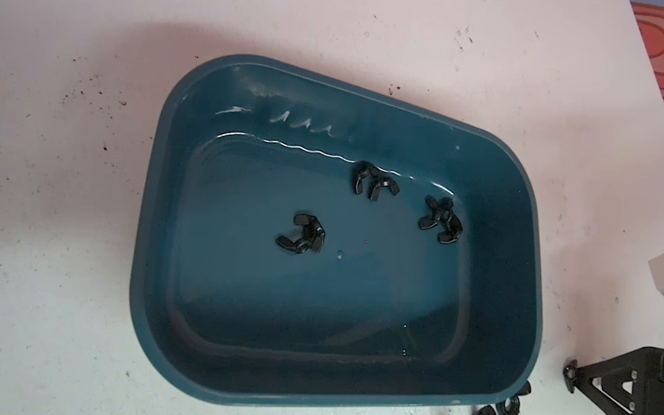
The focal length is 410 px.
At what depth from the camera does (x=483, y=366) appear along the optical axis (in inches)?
10.79

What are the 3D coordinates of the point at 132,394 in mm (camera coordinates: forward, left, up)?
(223, 108, -95)

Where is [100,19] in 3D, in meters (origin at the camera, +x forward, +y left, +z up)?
(0.262, 0.141, 0.108)

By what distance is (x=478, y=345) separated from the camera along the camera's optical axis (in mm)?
294

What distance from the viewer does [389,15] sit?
14.06 inches

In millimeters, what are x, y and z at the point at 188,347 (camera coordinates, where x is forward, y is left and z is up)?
(234, 81, -75)

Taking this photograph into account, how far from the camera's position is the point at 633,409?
29.1cm

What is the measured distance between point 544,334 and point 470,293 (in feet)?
0.30

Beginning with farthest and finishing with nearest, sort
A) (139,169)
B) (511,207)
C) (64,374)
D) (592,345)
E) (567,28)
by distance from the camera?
(567,28)
(592,345)
(511,207)
(139,169)
(64,374)

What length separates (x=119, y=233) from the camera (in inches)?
9.39

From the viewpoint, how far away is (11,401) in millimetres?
203

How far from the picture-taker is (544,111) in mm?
411

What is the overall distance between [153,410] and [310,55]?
24.5 centimetres

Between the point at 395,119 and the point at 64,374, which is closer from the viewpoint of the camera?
the point at 64,374

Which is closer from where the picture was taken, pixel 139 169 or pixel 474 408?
pixel 139 169

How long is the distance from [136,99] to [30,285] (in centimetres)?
11.4

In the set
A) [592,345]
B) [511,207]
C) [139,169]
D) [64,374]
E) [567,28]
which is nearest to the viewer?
[64,374]

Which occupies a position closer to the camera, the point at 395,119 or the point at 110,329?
the point at 110,329

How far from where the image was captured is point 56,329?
0.22 m

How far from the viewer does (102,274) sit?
23.1cm

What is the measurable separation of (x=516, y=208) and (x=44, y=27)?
0.32 metres

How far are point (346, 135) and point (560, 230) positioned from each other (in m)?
0.24

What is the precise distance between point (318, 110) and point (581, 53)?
14.57 inches
